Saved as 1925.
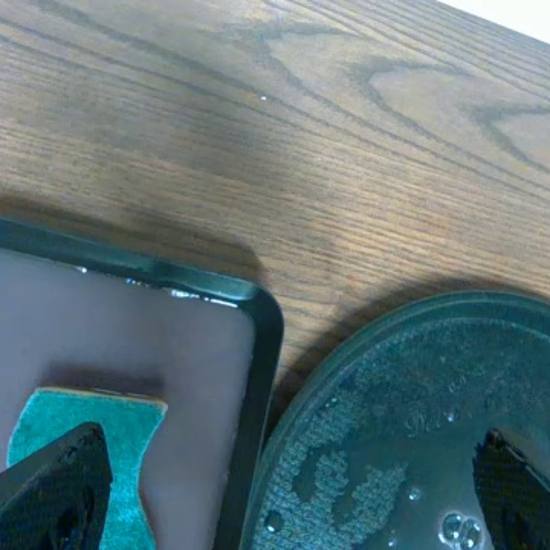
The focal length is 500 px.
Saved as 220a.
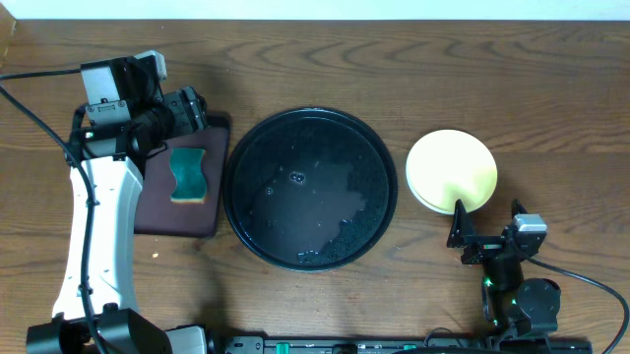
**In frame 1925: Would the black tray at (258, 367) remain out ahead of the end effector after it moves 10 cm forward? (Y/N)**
Y

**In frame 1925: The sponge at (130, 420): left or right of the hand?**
Left

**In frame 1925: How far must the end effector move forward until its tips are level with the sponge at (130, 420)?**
12.5 cm

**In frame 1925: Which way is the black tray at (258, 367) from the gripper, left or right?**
Left

